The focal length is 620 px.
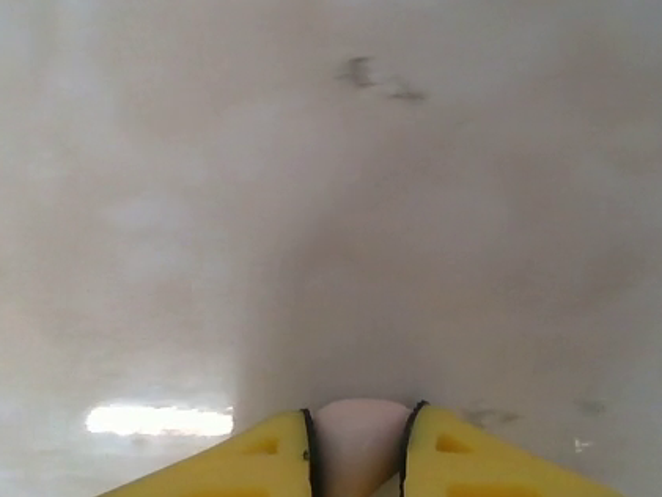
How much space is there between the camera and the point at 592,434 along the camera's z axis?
9.3 centimetres

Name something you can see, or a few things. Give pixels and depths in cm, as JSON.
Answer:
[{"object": "pale pink earbud", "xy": [364, 436], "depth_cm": 9.3}]

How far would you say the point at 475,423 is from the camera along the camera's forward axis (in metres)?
0.095

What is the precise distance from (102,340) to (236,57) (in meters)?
0.049

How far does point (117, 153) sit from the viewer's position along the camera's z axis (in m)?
0.093

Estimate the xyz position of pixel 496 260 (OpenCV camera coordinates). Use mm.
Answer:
(24, 2, 90)

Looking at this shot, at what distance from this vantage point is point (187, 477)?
0.242 ft

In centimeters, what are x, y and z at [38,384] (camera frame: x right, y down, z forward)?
(-4.7, 2.2, 10.2)

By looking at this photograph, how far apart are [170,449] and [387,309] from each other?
0.139ft

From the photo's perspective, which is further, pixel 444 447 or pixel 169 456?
pixel 169 456

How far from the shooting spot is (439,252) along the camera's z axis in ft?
0.297

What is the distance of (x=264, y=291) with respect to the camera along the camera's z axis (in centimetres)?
9.5

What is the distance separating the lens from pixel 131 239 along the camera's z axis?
9.6 centimetres

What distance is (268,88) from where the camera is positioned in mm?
89

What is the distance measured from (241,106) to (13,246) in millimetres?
43

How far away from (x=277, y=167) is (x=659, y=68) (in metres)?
0.055
